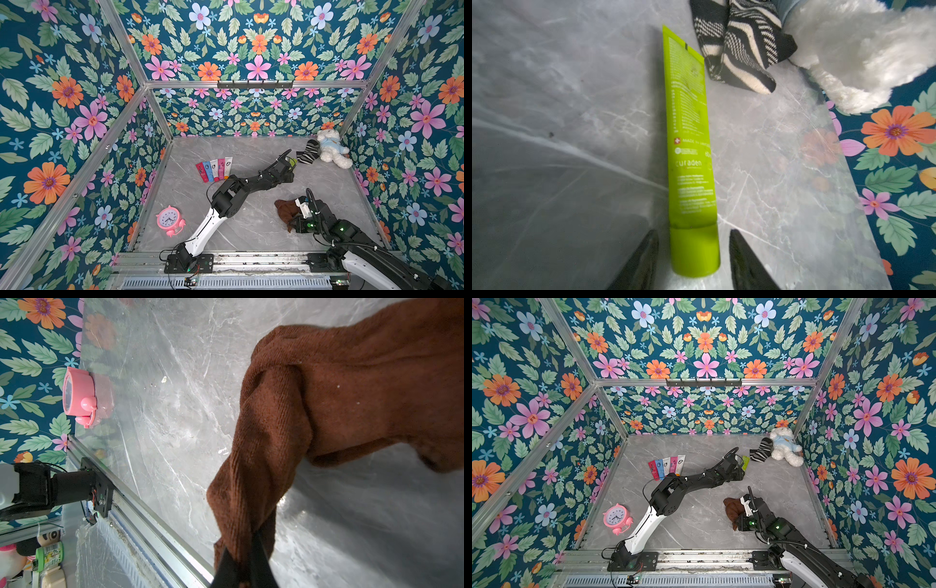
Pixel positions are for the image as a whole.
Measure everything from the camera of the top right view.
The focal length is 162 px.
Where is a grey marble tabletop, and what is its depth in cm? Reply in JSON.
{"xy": [572, 100], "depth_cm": 9.1}
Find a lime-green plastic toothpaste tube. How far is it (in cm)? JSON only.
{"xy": [690, 150], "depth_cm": 9.8}
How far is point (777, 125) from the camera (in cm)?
20.5
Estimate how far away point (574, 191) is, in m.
0.083
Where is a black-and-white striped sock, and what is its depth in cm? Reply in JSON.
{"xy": [743, 50], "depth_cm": 16.9}
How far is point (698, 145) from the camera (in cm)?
10.3
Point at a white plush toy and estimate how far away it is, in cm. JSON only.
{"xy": [861, 50], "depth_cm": 15.1}
